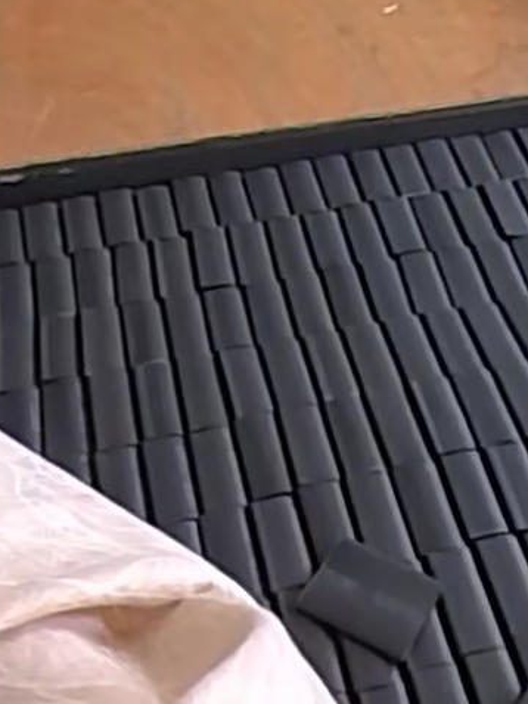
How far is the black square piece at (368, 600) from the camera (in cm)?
29.3
